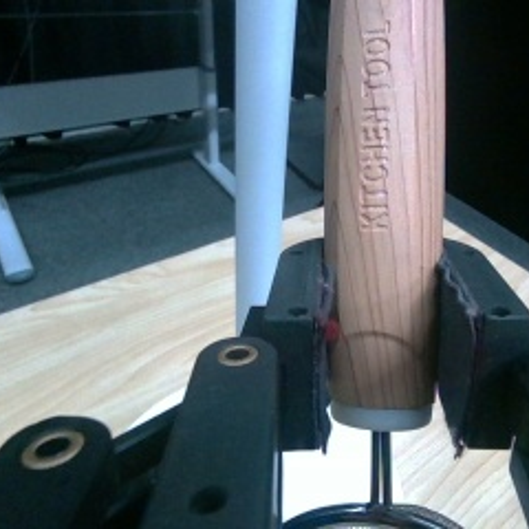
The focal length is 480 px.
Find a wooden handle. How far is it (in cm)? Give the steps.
Pixel: (386, 126)
Opposite edges: (326, 213), (441, 215)
Size in pixels = √((441 - 326)² + (215 - 213)²) = 115 px
Real size ≈ 2.3 cm
Distance from the camera = focal length · real size / size in pixels = 480 · 2.3 / 115 = 9.6 cm
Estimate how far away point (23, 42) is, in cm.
151.6
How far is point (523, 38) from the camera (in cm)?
121.9
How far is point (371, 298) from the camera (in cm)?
9.5
